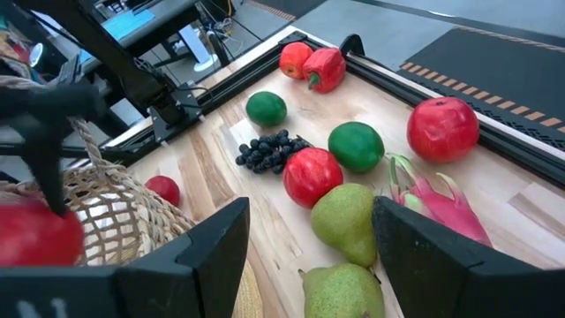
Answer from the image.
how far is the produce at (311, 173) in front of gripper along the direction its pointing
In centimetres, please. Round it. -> ~24 centimetres
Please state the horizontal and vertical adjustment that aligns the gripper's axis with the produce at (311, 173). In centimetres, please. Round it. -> right by 2 centimetres; down by 9 centimetres
